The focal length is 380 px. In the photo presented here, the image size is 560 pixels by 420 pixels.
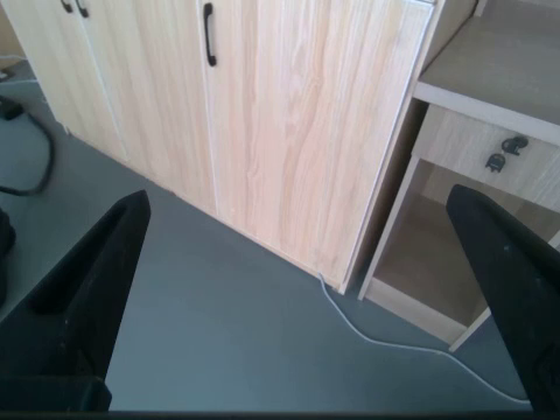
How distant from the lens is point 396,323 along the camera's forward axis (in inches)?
43.87

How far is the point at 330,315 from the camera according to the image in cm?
110.3

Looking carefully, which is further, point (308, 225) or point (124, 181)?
point (124, 181)

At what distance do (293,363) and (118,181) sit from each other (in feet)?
2.76

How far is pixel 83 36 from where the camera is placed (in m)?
1.01

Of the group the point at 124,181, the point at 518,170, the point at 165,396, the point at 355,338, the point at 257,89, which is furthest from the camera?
the point at 124,181

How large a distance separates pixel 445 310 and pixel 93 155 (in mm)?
1261

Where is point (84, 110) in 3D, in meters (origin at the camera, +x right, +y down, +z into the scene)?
(-0.643, -0.327, 1.234)

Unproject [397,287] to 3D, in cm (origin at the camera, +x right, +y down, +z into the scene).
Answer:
(31.4, 21.0, 105.3)

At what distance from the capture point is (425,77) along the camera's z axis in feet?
2.13

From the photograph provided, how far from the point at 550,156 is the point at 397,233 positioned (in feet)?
1.76

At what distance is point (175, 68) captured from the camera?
89.6 centimetres

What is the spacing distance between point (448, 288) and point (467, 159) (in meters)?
0.49

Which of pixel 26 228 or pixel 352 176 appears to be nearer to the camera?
pixel 352 176

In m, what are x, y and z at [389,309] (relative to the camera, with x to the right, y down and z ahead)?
(0.313, 0.289, 1.125)

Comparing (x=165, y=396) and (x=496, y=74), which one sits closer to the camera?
(x=496, y=74)

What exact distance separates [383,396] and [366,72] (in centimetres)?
78.1

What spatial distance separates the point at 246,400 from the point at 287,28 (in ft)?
2.75

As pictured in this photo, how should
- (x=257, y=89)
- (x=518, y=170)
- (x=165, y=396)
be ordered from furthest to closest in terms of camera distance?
(x=165, y=396), (x=257, y=89), (x=518, y=170)

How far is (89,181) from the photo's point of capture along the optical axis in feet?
4.31

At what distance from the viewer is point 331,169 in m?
0.84

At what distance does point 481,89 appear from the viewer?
2.088 ft

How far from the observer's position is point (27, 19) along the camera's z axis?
43.16 inches
